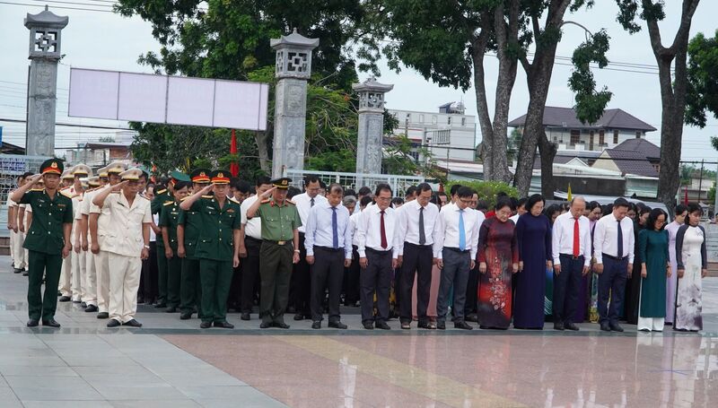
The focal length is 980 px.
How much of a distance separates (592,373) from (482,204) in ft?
15.0

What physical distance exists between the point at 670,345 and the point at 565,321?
1496 mm

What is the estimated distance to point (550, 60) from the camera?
27.3 m

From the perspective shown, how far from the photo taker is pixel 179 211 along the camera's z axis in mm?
12195

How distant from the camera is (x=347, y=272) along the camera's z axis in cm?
1437

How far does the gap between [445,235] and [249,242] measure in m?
2.53

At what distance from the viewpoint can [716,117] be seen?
34031mm

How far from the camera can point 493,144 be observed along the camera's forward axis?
27.8 m

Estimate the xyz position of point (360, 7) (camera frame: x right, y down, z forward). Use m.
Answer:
(0.04, -6.37, 31.75)

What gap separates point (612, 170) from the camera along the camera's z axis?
68312 millimetres

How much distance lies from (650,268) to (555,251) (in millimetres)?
1565

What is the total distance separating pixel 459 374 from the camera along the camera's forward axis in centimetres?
920

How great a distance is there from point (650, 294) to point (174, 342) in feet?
22.8

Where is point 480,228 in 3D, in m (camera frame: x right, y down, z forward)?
(1.59, 0.32, 12.80)

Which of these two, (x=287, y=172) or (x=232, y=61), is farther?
(x=232, y=61)

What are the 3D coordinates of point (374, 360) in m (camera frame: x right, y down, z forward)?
(0.15, 1.55, 9.65)

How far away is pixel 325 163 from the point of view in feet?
84.0

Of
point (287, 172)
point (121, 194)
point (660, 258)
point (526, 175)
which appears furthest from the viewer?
point (526, 175)

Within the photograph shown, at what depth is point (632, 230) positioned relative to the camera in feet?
44.3

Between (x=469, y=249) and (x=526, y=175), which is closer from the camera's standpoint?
(x=469, y=249)

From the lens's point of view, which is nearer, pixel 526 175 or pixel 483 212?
pixel 483 212

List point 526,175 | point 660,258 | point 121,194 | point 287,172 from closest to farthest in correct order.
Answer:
point 121,194
point 660,258
point 287,172
point 526,175

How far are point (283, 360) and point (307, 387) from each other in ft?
4.47
